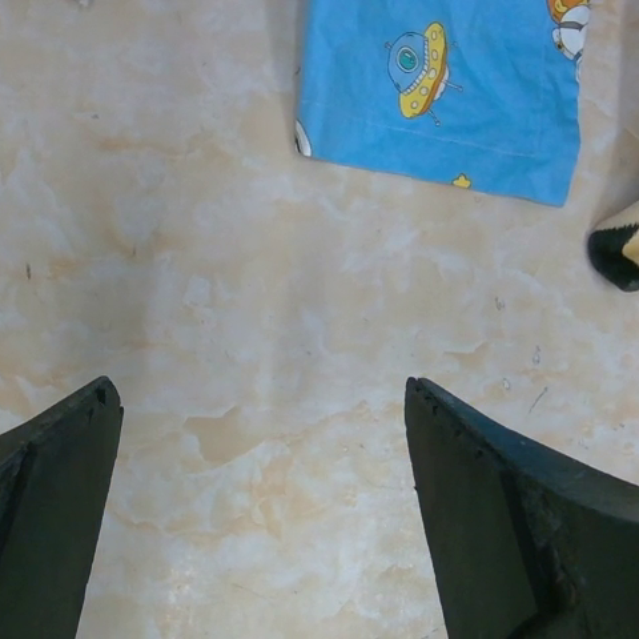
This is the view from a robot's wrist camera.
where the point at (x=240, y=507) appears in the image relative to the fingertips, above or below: below
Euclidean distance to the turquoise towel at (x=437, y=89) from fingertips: 25.9 cm
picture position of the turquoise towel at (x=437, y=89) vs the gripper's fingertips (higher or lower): higher
